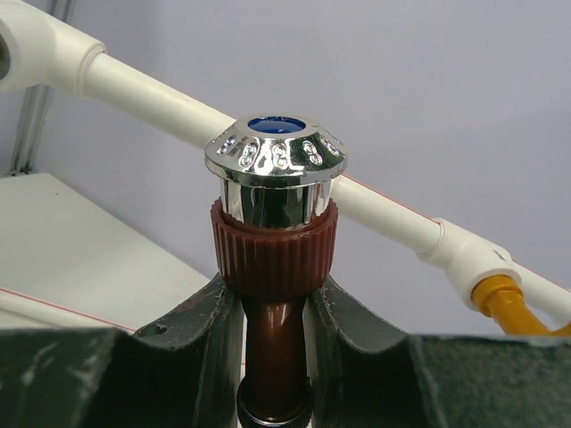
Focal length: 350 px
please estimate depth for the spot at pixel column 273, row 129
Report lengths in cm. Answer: ~9.8 centimeters
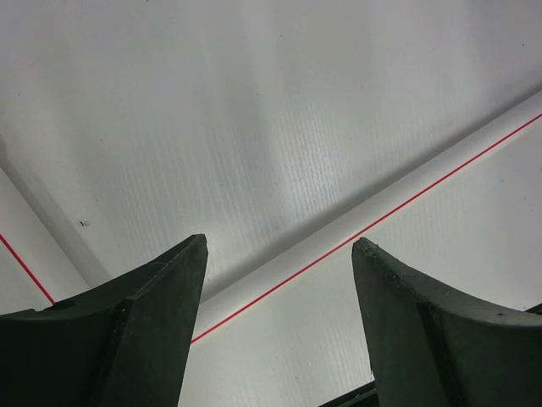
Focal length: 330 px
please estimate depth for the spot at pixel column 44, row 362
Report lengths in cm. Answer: ~5.4 centimeters
